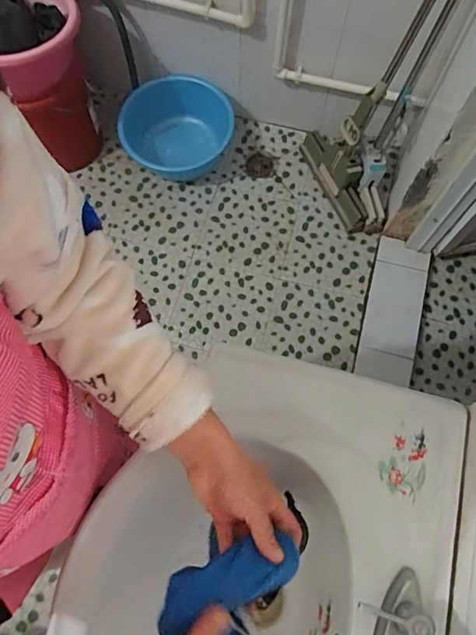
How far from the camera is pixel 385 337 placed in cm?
150.4

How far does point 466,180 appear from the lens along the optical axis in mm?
1278

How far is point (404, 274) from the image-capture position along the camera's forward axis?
158.7 cm

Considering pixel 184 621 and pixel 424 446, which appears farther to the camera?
pixel 424 446

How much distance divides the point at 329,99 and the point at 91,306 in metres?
1.46

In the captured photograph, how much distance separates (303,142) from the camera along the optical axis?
1759mm

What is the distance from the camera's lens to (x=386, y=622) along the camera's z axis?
1.572 feet

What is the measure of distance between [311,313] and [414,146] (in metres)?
0.68

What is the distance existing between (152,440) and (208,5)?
53.68 inches

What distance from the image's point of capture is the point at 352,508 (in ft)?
1.83

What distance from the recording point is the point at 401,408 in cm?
59.0

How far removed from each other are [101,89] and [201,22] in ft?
1.59

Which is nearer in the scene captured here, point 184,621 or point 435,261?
point 184,621

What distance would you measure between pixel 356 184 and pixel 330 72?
0.36 m

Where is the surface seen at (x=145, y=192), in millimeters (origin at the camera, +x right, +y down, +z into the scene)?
(-330, -446, 1664)

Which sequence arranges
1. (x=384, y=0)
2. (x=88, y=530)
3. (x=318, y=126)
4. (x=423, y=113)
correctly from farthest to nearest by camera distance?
(x=318, y=126)
(x=423, y=113)
(x=384, y=0)
(x=88, y=530)

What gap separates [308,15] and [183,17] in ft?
1.26

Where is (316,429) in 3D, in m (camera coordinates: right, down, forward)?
(0.100, 0.142, 0.593)

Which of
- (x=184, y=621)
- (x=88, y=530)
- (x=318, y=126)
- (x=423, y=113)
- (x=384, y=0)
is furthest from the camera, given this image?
(x=318, y=126)

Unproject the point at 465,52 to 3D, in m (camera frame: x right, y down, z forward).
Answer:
(0.631, -0.734, 1.290)

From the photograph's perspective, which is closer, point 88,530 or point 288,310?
point 88,530

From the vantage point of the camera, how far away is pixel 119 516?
0.60 meters

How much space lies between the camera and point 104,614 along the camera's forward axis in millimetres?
535
